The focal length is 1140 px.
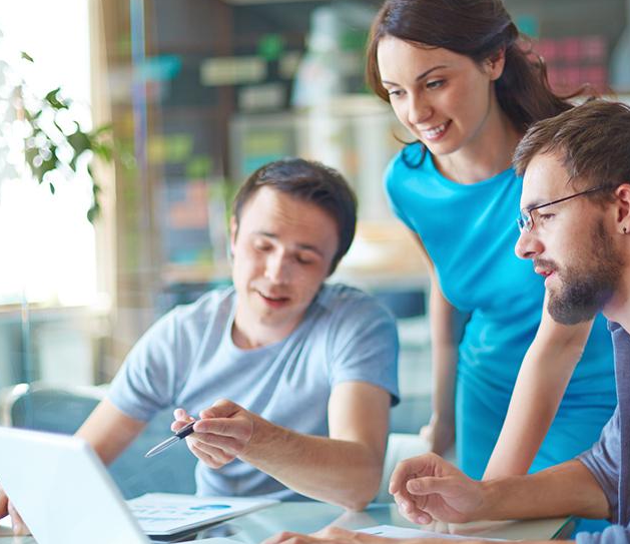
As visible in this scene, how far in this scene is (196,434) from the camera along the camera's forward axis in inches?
57.6

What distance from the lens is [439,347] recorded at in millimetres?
2400

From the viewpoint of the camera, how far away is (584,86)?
2.01 meters

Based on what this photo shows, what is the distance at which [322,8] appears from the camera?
5512 millimetres

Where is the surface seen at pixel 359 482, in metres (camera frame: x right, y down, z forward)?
(0.07, 0.31, 1.70)

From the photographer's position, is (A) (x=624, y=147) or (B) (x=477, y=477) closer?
(A) (x=624, y=147)

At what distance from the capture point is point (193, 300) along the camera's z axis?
17.3 feet

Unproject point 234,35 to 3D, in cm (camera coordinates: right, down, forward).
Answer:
(-41, -120, 584)

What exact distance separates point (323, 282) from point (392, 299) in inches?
99.0

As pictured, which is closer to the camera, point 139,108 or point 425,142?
point 425,142

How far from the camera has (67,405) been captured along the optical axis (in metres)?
3.16

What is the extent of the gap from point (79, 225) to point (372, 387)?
3.55m

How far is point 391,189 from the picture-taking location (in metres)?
2.25

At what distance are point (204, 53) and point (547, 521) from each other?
4703mm

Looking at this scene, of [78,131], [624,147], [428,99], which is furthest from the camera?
[78,131]

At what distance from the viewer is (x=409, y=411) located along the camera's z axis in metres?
3.35

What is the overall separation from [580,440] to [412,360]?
2038 mm

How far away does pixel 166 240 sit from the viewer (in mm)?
5880

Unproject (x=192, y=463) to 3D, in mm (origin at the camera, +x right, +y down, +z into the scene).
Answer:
(-259, 405, 2416)

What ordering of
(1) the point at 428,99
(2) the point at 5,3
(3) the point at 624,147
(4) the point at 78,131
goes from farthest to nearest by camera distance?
(2) the point at 5,3 > (4) the point at 78,131 > (1) the point at 428,99 > (3) the point at 624,147

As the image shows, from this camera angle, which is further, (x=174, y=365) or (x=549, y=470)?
(x=174, y=365)

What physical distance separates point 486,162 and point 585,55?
11.9 feet

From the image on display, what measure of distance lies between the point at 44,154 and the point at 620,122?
8.50 ft
